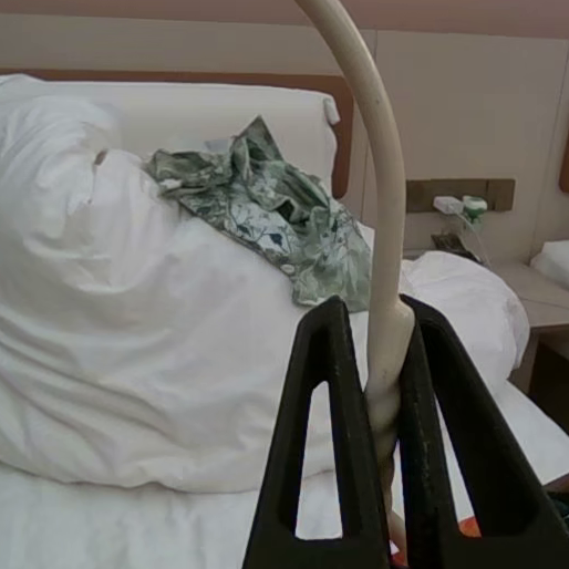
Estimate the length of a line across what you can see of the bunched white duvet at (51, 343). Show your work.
Physical span ≈ 44.5 cm
Opposite edges: (8, 463), (122, 152)
Span in the image = √((122 - 8)² + (463 - 152)²) = 331 px
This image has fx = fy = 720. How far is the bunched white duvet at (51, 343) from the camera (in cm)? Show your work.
Distance from the camera = focal length × physical span / span in the image = 720 × 44.5 / 331 = 96.8 cm
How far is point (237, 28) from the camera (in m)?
1.578
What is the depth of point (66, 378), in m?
0.912
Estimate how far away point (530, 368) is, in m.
1.918
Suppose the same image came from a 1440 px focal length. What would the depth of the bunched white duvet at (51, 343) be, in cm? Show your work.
Distance from the camera = focal length × physical span / span in the image = 1440 × 44.5 / 331 = 193.6 cm
